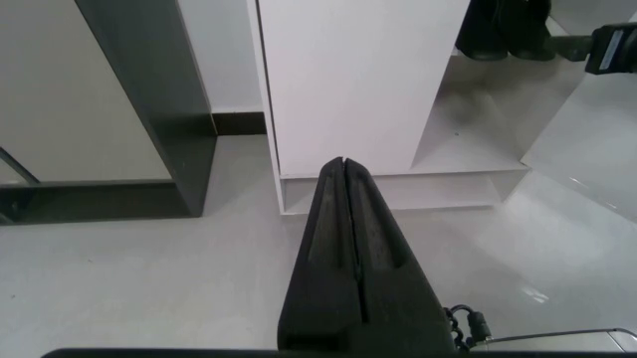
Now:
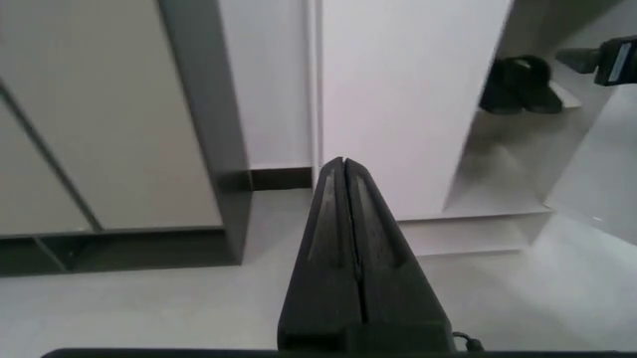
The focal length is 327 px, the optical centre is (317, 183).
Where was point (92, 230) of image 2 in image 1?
[26, 183]
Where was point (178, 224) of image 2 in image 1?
[122, 177]
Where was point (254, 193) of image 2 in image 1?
[219, 138]
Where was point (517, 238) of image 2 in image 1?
[489, 193]
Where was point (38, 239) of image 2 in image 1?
out of view
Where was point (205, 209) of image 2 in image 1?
[150, 163]
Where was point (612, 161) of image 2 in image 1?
[599, 118]
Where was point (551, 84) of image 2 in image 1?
[548, 20]
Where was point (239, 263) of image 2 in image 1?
[199, 214]
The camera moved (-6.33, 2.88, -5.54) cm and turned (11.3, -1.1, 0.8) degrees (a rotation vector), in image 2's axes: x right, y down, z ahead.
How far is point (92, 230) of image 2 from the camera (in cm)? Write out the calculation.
Same point in image 1: (26, 183)
Lens distortion: small
With the camera's turn undone = (26, 183) rotated by (-11.3, 1.1, -0.8) degrees = (32, 252)
Parallax in x = 32 − 92 = -60 px
Pixels from centre = 32 − 317 = -285 px
Depth = (focal length × move right − pixels from centre × move ahead) / parallax = (327 × (-6.33) − (-285) × (-5.54)) / (-60) = (-2069.91 − 1578.9) / (-60) = -3648.81 / (-60) = 60.8 cm
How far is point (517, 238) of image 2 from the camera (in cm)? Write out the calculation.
Same point in image 1: (489, 193)
Lens distortion: small
With the camera's turn undone = (489, 193) rotated by (-11.3, 1.1, -0.8) degrees = (502, 257)
Parallax in y = 257 − 238 = 19 px
Pixels from centre = 257 − 183 = 74 px
Depth = (focal length × move down − pixels from centre × move ahead) / parallax = (327 × 2.88 − 74 × (-5.54)) / 19 = (941.76 − (-409.96)) / 19 = 1351.72 / 19 = 71.1 cm
